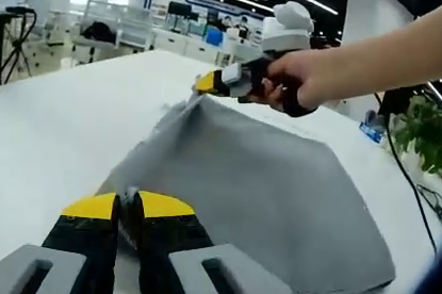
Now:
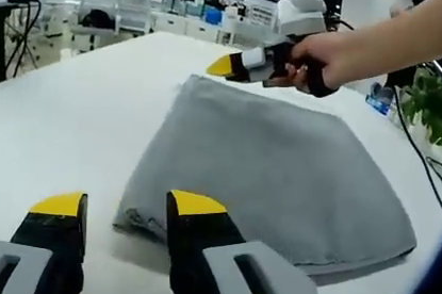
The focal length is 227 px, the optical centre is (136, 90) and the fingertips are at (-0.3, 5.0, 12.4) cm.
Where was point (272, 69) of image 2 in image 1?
[249, 86]
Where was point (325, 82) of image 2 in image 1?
[299, 101]
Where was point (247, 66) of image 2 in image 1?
[226, 82]
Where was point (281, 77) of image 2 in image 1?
[257, 94]
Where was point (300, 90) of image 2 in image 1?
[274, 108]
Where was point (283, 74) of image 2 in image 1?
[260, 91]
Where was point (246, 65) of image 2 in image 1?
[225, 81]
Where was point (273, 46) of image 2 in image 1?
[250, 62]
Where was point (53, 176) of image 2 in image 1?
[35, 180]
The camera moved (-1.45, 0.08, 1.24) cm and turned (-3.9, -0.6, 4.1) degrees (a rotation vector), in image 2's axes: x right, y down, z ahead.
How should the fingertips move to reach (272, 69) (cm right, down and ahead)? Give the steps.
In image 1: (249, 86)
Lens distortion: too large to triangulate
Depth ≈ 25.9 cm
Right of the camera ≈ 17.8 cm
Down from the camera ≈ -2.7 cm
Offset = (right, down, depth) - fingertips = (17.8, -2.7, 25.9) - (-0.3, 5.0, 12.4) = (18.1, -7.7, 13.5) cm
Between the fingers? no
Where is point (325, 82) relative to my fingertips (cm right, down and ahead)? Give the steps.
In image 1: (299, 101)
Lens distortion: too large to triangulate
Depth ≈ 19.9 cm
Right of the camera ≈ 22.4 cm
Down from the camera ≈ -1.0 cm
Offset = (right, down, depth) - fingertips = (22.4, -1.0, 19.9) - (-0.3, 5.0, 12.4) = (22.7, -6.0, 7.5) cm
Between the fingers? no
